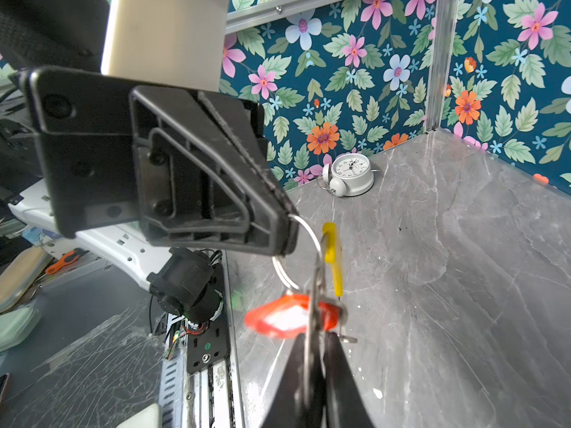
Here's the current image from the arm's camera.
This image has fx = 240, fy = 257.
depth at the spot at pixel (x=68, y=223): 11.4 centimetres.
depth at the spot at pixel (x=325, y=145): 73.2 centimetres.
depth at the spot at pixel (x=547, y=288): 34.1 centimetres.
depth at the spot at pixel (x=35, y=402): 48.8 centimetres.
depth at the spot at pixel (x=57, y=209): 11.0 centimetres.
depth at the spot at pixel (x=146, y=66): 12.1 centimetres.
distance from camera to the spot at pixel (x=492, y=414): 27.8 centimetres.
